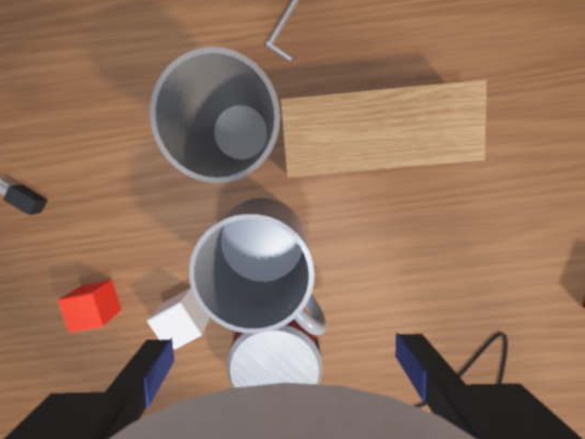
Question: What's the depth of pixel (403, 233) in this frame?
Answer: 27.9 cm

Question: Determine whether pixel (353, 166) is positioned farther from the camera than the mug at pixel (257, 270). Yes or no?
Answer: no

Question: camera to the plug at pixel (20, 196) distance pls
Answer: 25.3 cm

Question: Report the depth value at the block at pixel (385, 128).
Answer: 22.0 cm

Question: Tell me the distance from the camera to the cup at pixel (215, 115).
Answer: 24.4 cm

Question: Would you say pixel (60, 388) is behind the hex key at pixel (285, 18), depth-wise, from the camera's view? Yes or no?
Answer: yes

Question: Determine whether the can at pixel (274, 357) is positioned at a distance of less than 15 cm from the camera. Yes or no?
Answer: no

